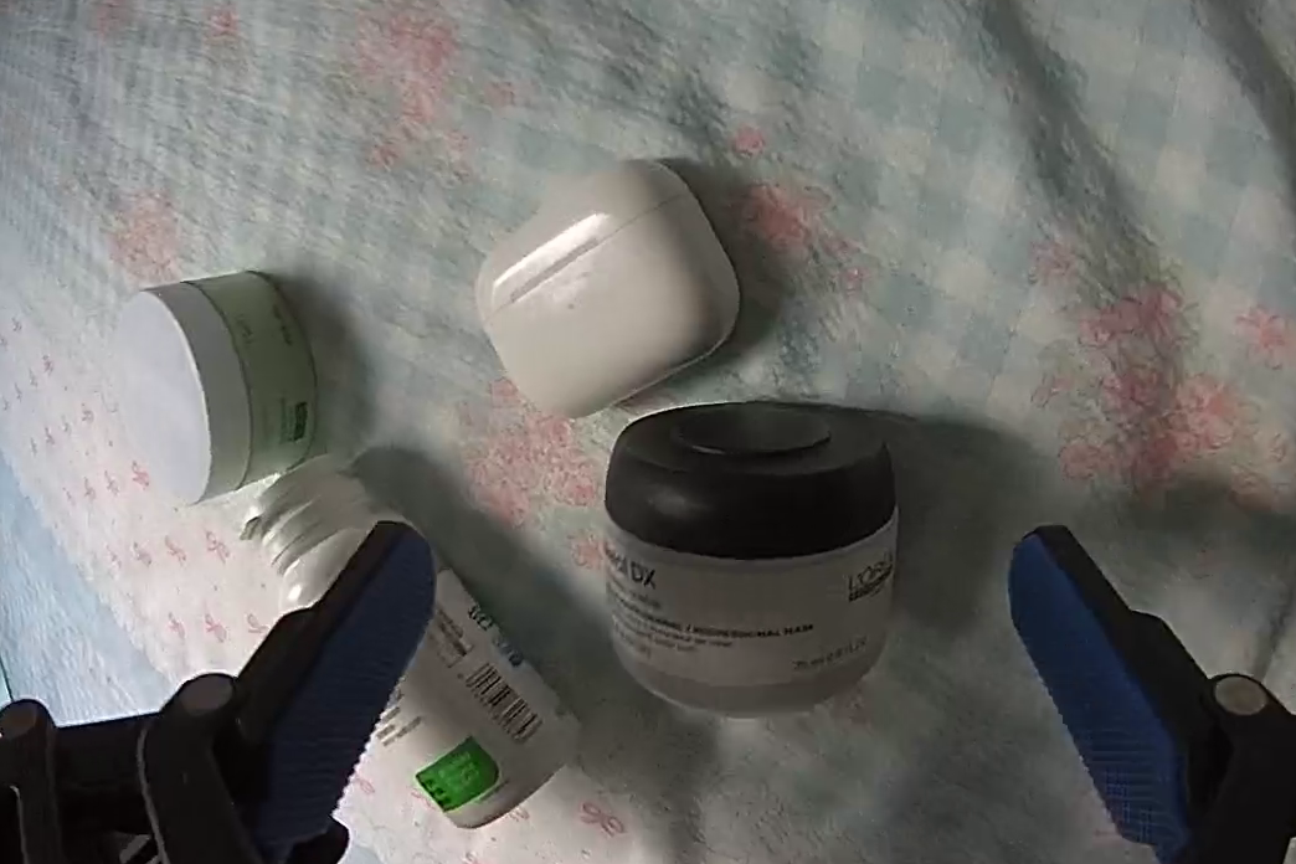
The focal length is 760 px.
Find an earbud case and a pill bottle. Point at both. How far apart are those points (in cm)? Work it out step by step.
Earbud case: pixel (606, 286), depth ≈ 15.0 cm
Pill bottle: pixel (456, 706), depth ≈ 16.6 cm
Difference in the image plane ≈ 11.3 cm
Depth difference = 16.6 − 15.0 = 1.6 cm
Distance = √(difference in the image plane² + depth difference²) = √(11.3² + 1.6²) = 11.4 cm
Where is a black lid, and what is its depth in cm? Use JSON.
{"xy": [751, 488], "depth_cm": 11.7}
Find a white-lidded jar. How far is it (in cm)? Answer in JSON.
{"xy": [220, 385], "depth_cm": 18.1}
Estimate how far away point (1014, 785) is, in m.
0.15
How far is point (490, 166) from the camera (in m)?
0.17
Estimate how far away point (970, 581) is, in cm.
14.6
